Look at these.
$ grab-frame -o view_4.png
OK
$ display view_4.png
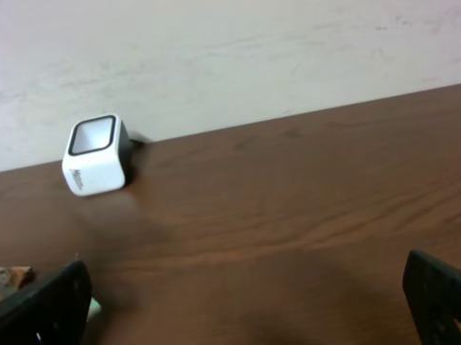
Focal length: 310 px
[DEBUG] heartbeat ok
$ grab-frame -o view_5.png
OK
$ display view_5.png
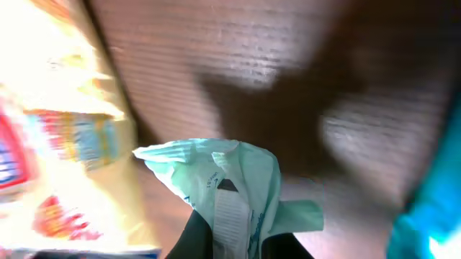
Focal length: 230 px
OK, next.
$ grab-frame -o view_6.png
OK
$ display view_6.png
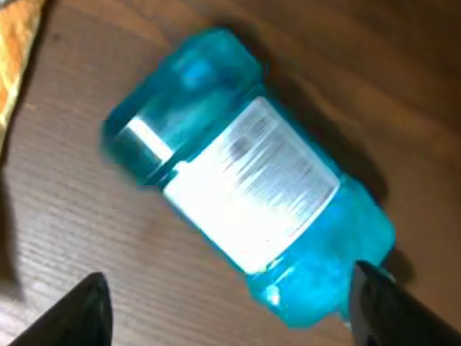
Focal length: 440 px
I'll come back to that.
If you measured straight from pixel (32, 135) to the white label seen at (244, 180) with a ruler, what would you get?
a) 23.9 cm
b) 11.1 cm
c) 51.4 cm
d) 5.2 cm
b)

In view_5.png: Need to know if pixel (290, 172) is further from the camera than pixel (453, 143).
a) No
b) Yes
b)

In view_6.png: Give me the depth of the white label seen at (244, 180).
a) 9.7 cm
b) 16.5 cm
b)

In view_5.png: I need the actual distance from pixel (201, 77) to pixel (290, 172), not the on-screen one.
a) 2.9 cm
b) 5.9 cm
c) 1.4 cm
b)

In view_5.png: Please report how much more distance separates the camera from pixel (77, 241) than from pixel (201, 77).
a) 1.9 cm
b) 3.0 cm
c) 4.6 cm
b)

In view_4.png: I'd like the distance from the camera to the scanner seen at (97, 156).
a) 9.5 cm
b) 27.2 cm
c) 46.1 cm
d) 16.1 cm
c)

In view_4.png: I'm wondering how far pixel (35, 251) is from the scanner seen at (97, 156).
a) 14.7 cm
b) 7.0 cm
a)

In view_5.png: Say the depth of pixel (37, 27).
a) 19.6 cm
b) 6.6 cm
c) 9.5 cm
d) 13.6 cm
c)

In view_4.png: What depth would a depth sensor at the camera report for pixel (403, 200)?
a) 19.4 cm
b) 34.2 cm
b)

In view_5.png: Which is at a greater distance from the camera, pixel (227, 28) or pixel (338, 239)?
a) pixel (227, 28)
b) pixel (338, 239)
b)

